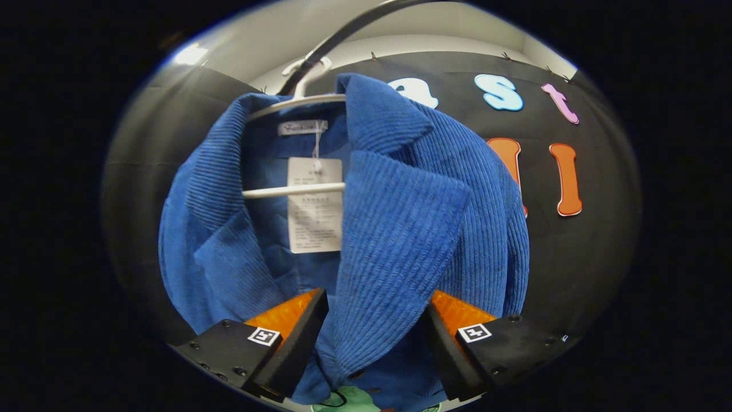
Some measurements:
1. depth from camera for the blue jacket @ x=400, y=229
9 cm.
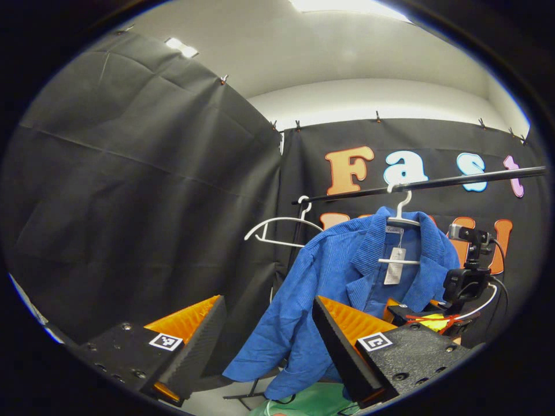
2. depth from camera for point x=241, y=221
88 cm.
